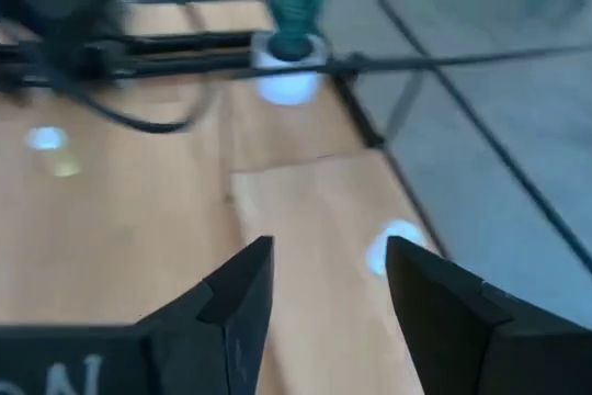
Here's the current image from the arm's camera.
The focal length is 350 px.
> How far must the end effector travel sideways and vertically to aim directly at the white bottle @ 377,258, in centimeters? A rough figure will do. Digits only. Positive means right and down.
(7, 13)
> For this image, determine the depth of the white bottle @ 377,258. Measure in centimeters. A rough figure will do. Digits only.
35
